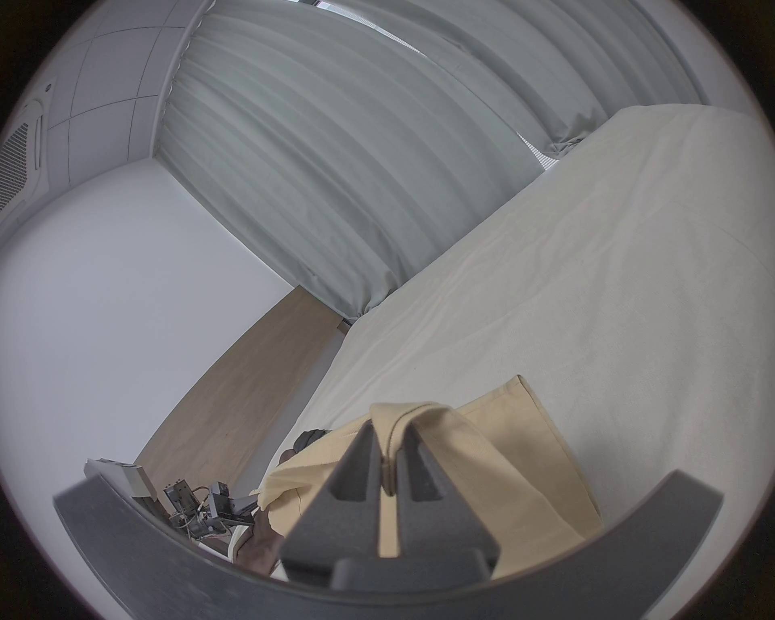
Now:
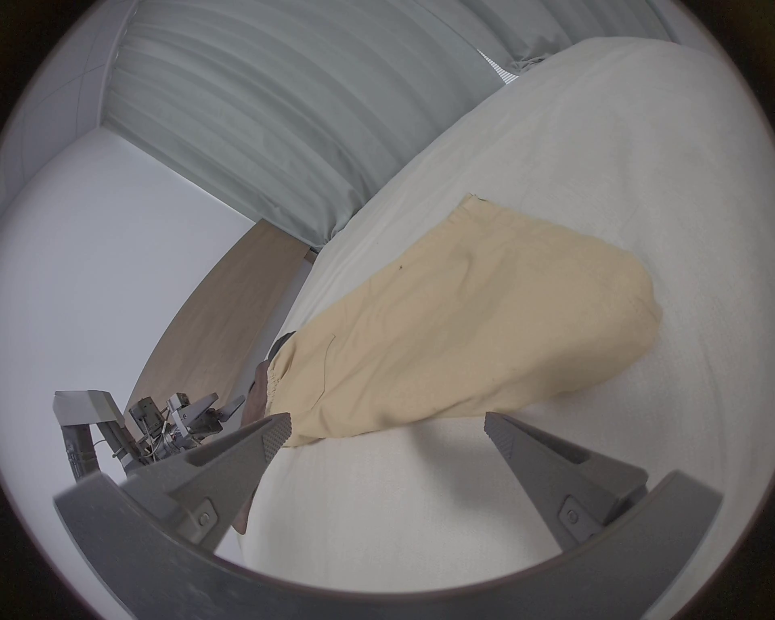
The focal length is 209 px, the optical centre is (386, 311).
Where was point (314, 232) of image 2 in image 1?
[348, 305]
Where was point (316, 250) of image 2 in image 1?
[349, 321]
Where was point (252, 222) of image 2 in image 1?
[290, 287]
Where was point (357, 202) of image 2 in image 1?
[393, 283]
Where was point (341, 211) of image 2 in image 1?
[376, 289]
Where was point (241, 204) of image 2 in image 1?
[282, 268]
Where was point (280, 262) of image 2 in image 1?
[313, 333]
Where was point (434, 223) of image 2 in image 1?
[477, 385]
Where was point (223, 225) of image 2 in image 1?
[262, 287]
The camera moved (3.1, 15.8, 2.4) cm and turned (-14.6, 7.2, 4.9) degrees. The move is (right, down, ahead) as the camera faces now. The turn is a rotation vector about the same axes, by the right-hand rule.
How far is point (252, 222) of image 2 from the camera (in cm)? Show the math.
In image 1: (290, 287)
Lens distortion: too large to triangulate
Estimated depth ~ 119.9 cm
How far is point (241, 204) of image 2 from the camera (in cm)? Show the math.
In image 1: (282, 268)
Lens distortion: too large to triangulate
Estimated depth ~ 108.6 cm
